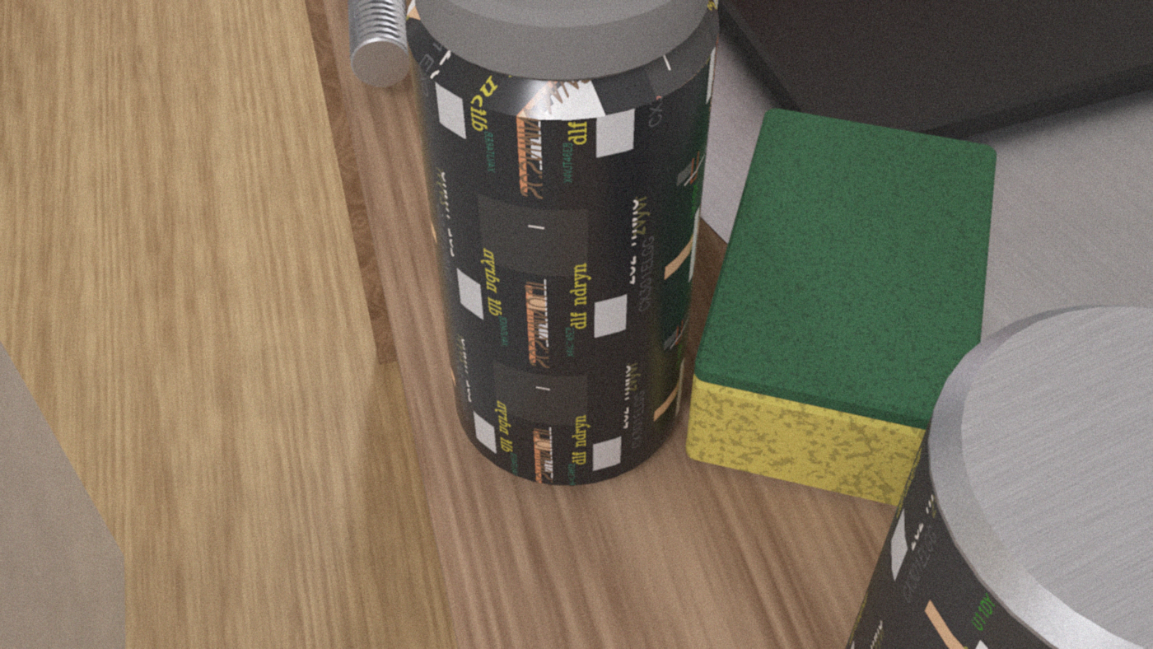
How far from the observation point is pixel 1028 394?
7.64 inches

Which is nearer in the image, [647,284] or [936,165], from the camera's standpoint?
[647,284]

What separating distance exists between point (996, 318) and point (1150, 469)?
0.555ft

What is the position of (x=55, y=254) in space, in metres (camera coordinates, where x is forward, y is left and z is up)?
(1.281, 0.552, 0.074)

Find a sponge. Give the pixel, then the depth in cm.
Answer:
(842, 302), 30.0 cm

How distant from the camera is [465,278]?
0.260 metres

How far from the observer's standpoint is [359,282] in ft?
4.114

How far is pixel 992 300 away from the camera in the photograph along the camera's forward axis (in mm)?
353

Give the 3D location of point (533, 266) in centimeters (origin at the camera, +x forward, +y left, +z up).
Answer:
(24.6, 0.9, 1.2)

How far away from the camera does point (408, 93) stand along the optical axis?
1.370 feet

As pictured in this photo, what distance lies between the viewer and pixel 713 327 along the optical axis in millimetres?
295

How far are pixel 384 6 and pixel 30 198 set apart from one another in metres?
1.087

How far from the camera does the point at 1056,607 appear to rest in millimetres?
171

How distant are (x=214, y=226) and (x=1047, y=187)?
3.517ft

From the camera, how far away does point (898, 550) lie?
0.687 feet

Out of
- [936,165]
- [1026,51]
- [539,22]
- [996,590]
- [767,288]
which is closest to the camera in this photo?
[996,590]

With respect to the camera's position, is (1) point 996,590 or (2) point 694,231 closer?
(1) point 996,590

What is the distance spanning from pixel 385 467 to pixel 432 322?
30.61 inches
